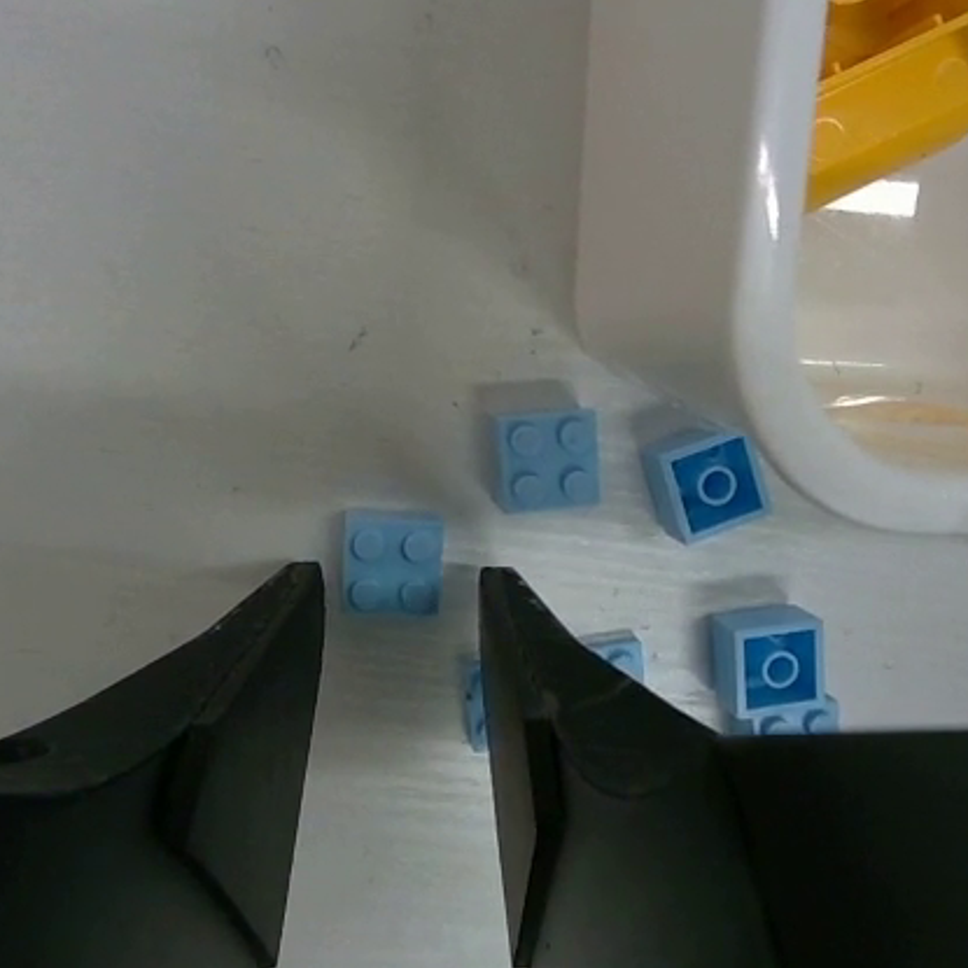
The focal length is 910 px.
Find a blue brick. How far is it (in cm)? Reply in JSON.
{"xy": [393, 549], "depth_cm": 15.1}
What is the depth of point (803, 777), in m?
0.033
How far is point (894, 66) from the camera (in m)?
0.127
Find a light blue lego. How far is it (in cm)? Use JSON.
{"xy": [705, 479], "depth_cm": 15.1}
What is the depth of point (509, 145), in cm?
14.6
